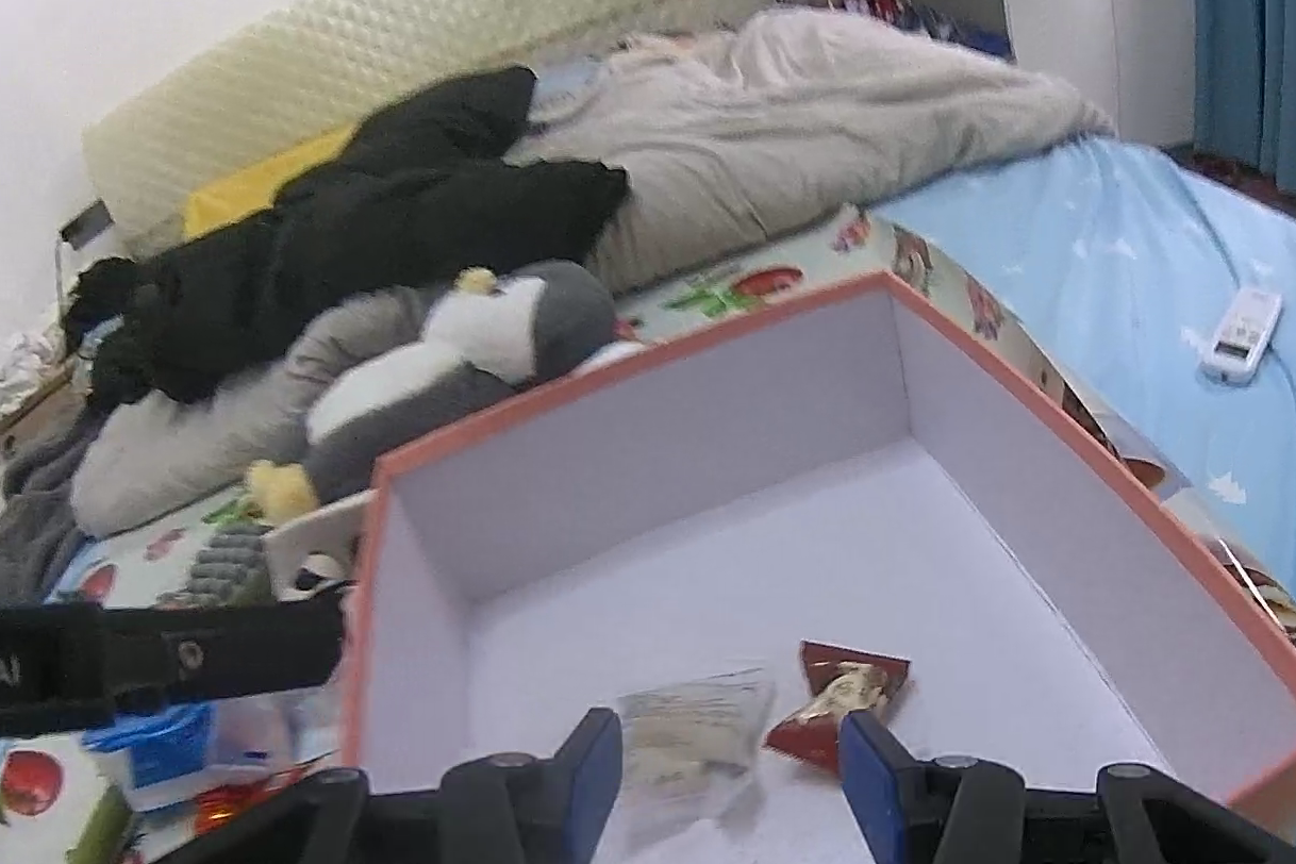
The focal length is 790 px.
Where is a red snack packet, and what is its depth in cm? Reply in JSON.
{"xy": [849, 680], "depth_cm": 33.4}
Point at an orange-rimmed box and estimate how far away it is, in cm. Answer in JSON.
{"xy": [831, 464], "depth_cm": 48.5}
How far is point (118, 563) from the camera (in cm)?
64.9
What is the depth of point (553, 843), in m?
0.088
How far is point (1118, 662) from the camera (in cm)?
31.2
